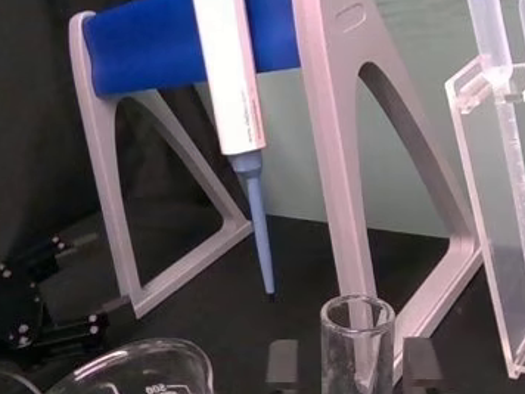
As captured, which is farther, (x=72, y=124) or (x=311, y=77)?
(x=72, y=124)

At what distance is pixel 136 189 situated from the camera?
0.94 meters

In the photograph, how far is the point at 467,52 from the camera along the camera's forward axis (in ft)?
2.38

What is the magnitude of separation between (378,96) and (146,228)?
0.48 m

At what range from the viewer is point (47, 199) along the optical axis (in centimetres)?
86.0

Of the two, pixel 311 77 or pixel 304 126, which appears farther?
pixel 304 126

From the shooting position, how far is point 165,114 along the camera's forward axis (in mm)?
580

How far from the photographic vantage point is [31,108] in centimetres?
83.1

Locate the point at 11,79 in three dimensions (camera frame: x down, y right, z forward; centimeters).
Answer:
(-16.1, -34.1, 80.9)

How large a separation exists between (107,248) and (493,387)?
21.53 inches

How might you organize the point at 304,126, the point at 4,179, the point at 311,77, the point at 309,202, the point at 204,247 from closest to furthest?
the point at 311,77 < the point at 204,247 < the point at 4,179 < the point at 304,126 < the point at 309,202

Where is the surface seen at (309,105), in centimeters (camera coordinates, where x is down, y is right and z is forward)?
(-5.3, 2.8, 33.6)

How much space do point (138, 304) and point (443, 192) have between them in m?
0.31

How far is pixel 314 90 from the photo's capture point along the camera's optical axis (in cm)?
33.0

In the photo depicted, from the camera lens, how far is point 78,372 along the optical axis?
0.29 metres

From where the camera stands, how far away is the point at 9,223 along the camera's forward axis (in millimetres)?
832

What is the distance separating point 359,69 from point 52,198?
64.2cm
